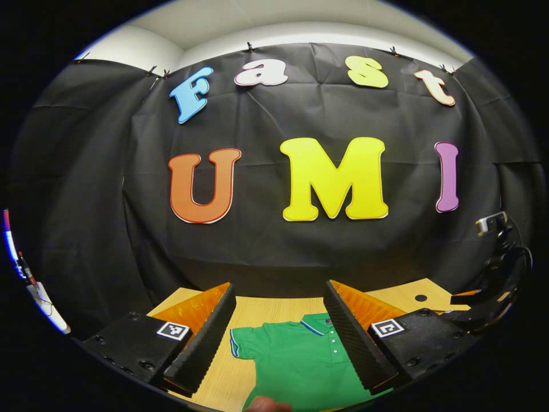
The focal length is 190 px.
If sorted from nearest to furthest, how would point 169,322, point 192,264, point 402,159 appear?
point 169,322
point 402,159
point 192,264

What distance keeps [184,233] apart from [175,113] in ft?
2.00

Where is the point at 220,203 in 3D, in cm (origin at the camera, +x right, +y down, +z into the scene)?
(-18.2, -1.0, 59.6)

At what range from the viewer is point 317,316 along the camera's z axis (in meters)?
0.46

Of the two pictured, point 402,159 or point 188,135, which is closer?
point 402,159

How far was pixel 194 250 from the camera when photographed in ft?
1.97

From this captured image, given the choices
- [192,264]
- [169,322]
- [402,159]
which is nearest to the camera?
[169,322]

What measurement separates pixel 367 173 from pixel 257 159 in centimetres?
37.0

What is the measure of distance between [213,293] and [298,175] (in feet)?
1.64

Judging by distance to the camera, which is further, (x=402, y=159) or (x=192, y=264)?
(x=192, y=264)

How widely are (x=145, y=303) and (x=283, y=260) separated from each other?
714 mm

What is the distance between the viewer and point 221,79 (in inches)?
23.97

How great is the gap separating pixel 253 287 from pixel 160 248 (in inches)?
15.99

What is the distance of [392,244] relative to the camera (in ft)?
1.71

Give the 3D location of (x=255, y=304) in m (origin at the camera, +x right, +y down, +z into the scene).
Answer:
(-0.071, 0.392, 0.559)

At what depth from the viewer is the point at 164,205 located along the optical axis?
2.023 feet

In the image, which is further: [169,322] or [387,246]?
[387,246]

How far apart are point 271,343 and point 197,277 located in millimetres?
402

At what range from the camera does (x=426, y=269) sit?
0.50 metres

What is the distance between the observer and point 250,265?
58.2 cm

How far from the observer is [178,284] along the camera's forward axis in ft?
2.08

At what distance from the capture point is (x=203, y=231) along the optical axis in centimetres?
59.8

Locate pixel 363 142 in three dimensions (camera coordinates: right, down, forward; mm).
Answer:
(300, -248, 532)
